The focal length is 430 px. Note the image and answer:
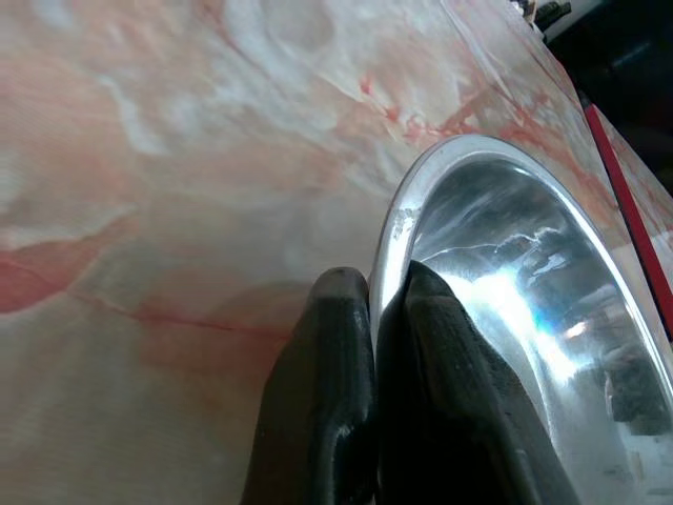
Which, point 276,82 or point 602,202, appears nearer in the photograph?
point 276,82

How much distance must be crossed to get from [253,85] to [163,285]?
0.110 metres

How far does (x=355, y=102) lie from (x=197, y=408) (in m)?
0.186

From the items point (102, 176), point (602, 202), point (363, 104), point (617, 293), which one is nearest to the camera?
point (102, 176)

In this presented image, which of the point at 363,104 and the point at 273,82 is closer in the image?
the point at 273,82

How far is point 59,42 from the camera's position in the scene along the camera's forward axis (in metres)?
0.140

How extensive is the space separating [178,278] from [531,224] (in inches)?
5.24

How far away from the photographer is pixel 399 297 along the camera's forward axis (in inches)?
3.26

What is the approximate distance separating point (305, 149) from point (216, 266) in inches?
3.16

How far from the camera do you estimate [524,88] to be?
523 mm

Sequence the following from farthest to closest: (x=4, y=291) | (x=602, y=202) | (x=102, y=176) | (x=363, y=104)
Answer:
1. (x=602, y=202)
2. (x=363, y=104)
3. (x=102, y=176)
4. (x=4, y=291)

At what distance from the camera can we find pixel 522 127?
441 millimetres

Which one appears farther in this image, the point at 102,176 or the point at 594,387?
the point at 594,387

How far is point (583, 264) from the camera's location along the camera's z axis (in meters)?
0.175

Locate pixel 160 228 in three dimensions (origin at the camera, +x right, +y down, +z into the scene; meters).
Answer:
(-0.057, -0.007, 0.133)

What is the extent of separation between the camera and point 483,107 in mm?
382

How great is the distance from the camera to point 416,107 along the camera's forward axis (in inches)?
11.39

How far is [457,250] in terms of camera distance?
170mm

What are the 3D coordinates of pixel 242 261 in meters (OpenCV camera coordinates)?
(-0.034, 0.003, 0.146)

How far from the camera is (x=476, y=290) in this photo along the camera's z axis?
0.173 m

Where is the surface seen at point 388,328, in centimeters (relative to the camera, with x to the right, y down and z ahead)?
(0.9, 1.4, 7.9)

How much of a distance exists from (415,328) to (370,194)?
0.143 metres

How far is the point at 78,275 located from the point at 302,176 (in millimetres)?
99
